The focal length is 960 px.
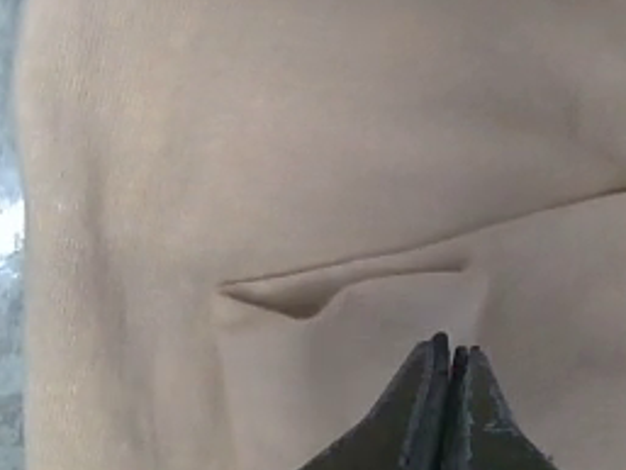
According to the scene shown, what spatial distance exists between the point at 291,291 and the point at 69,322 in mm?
36

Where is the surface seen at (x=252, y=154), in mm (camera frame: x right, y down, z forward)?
(-9, -13, 159)

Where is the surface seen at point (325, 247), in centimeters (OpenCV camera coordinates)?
(0.3, 0.2, 16.5)

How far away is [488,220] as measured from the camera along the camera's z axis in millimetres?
167

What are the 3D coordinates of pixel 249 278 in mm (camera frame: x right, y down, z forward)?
(-10, 7, 165)

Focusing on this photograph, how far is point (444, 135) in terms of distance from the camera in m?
0.16

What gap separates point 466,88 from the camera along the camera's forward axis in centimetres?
16.0

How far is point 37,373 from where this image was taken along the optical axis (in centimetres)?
16.6

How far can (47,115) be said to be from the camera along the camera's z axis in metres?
0.15

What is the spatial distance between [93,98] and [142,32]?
0.01 meters

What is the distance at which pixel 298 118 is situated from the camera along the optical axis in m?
0.16

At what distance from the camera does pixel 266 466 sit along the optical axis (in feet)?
0.57

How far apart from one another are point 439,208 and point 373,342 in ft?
0.09

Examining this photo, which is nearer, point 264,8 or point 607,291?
point 264,8

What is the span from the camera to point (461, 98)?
16.0cm

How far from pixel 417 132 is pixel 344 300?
31 mm

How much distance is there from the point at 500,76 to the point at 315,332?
2.12 inches

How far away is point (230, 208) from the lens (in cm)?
16.1

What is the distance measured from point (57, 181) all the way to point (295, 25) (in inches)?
1.73
